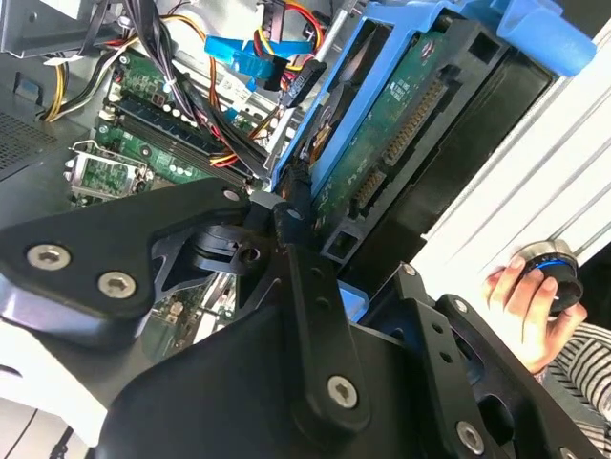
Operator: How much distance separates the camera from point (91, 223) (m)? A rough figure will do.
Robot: It's 0.07 m away.
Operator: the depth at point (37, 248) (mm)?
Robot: Maybe 64 mm.
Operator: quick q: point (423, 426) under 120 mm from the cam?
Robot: yes
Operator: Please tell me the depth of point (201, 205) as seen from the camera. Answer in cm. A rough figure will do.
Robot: Roughly 10 cm from the viewpoint.
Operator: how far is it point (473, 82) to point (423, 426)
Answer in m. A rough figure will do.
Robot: Best guess: 0.08 m.
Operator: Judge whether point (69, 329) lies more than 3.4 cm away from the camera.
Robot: yes
